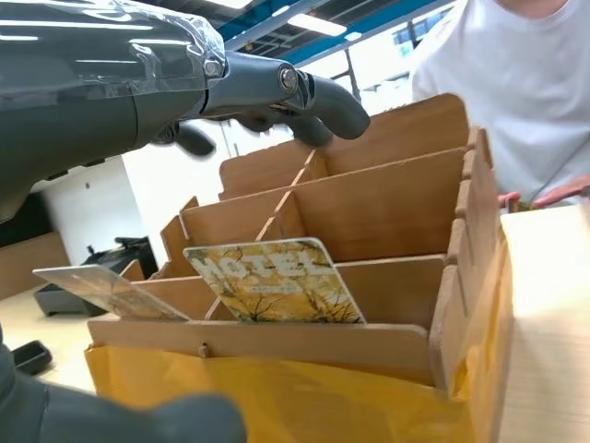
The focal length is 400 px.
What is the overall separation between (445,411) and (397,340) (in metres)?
0.02

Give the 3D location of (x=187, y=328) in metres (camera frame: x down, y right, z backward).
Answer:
(0.046, -0.047, -0.169)

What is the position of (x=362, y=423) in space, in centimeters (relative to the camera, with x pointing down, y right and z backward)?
(6.5, 2.2, -13.1)

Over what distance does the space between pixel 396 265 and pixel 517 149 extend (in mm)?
667

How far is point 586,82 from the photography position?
63.8 cm

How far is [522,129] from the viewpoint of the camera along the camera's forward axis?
69.1 centimetres

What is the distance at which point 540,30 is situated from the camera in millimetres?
631

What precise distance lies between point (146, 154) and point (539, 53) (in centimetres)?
61.1

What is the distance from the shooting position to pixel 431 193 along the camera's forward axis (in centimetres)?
20.1

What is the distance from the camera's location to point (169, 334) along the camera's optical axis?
177 millimetres

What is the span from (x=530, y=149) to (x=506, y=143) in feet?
0.12

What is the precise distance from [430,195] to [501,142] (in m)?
0.59

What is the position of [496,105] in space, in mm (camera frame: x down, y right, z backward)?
(-193, 332, -689)

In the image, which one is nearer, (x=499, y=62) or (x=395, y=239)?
(x=395, y=239)

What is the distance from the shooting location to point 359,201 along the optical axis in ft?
0.72

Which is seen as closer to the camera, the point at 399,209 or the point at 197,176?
the point at 399,209

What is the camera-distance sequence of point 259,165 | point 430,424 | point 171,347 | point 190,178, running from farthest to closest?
1. point 190,178
2. point 259,165
3. point 171,347
4. point 430,424

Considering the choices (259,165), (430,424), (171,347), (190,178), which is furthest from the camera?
(190,178)

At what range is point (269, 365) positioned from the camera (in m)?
0.15

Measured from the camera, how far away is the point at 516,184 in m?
0.72

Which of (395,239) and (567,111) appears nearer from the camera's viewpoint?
(395,239)

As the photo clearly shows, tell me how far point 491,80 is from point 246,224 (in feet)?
1.95

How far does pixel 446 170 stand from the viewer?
0.20m
